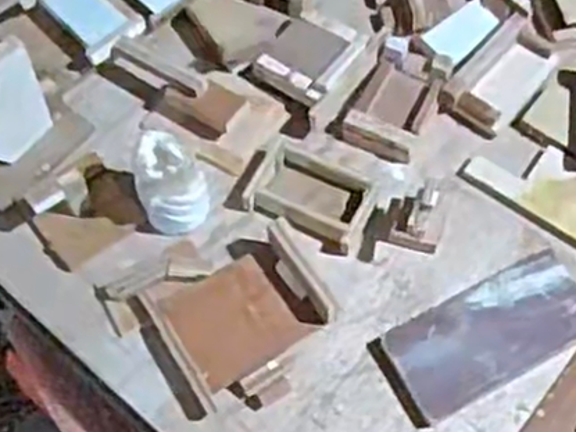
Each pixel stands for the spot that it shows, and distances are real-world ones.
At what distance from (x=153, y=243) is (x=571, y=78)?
0.467 meters

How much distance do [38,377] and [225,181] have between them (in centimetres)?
27.2

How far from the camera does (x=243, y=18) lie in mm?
1020

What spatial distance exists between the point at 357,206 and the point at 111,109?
0.277 meters

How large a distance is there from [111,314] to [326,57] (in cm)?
34.7

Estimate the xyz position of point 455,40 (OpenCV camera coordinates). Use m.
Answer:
(0.182, -0.190, 0.979)

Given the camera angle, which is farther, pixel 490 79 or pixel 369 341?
pixel 490 79

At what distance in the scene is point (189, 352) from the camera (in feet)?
2.858

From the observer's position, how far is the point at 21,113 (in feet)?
2.953

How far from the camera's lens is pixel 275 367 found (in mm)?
832

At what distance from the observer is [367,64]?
96.1 centimetres

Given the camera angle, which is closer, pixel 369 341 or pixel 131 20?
pixel 369 341

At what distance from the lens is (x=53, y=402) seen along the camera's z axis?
0.934 m

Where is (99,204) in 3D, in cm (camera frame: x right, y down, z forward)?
(-18.5, -1.1, 91.6)

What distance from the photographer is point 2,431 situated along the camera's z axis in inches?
62.70

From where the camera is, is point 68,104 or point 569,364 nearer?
point 569,364

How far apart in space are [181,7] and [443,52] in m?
0.297

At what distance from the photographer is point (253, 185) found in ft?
3.033

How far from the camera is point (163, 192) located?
2.791 ft

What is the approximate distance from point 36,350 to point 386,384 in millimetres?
357

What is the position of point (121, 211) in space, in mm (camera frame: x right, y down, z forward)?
(-164, -4, 915)
